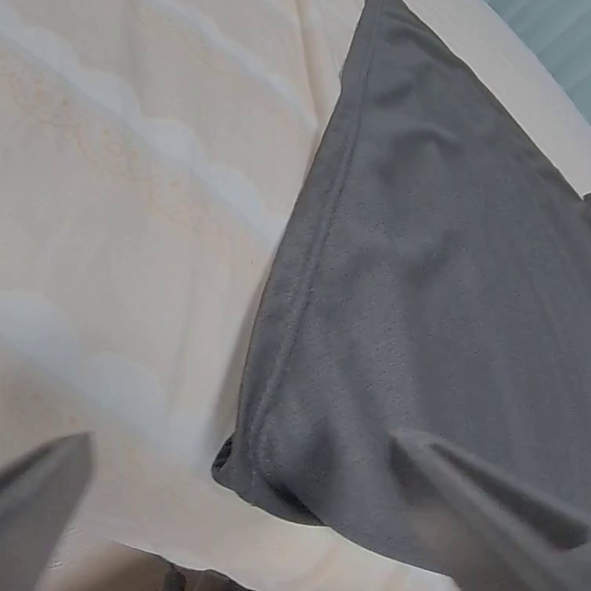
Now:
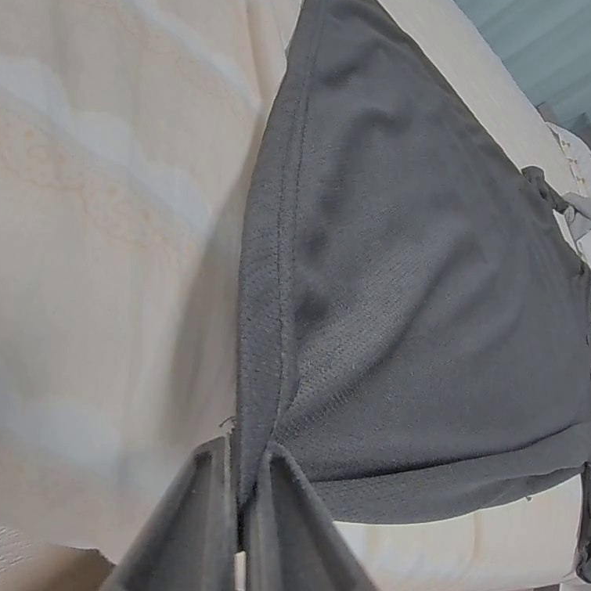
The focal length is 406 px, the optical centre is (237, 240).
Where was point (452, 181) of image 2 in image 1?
[505, 200]
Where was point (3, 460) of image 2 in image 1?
[60, 410]
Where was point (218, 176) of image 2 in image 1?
[272, 179]
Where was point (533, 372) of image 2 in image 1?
[590, 397]
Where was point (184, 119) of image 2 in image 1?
[242, 128]
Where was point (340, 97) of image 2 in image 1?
[391, 115]
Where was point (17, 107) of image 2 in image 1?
[96, 110]
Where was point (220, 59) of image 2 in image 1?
[276, 78]
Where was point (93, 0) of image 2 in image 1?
[162, 25]
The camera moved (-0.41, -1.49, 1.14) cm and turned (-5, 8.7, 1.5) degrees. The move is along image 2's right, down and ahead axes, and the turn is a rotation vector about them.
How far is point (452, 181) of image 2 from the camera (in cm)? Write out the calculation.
In image 1: (505, 200)
Lens distortion: too large to triangulate
Depth by eye ≈ 27.4 cm
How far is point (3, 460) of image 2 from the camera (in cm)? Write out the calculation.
In image 1: (60, 410)
Lens distortion: too large to triangulate
Depth by eye ≈ 8.3 cm
